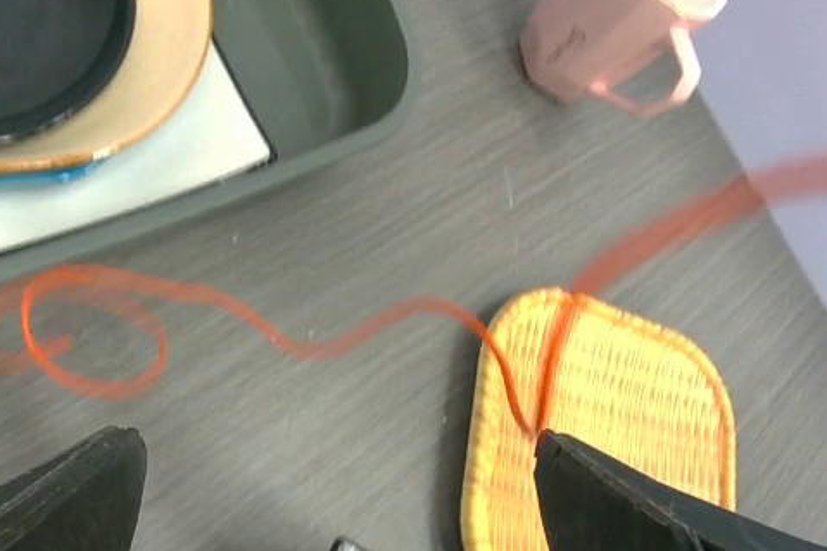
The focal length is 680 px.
If the arm jogs its gripper a bit to the left in the camera image, does that move it toward or away from the pink mug near 625,6?
away from
Suppose a fan blew on the pink mug near 625,6 from the side that faces the centre of the picture. Which way would it get pushed, right or left?
right
